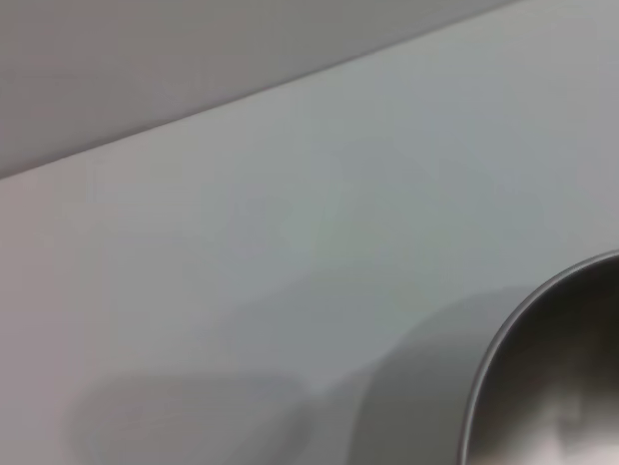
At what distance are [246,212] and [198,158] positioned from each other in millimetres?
53

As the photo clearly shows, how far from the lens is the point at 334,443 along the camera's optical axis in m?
0.286

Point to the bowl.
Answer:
[560, 393]

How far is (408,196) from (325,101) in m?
0.097

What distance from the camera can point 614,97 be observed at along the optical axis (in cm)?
44.4

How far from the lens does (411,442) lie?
0.289 meters

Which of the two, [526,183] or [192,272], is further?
[526,183]

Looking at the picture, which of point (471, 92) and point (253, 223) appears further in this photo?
point (471, 92)

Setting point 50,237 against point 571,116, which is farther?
point 571,116

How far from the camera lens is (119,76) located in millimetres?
354

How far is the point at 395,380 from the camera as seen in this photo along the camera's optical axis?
30.7 cm

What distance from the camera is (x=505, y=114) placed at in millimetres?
433

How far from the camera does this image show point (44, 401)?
0.948 ft

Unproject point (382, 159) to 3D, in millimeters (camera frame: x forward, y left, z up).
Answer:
(404, -48, 48)

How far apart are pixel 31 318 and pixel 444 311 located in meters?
0.218

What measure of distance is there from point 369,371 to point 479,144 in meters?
0.188

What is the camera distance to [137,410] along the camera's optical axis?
0.291 meters

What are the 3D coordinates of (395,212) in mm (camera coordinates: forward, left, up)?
(379, -53, 12)
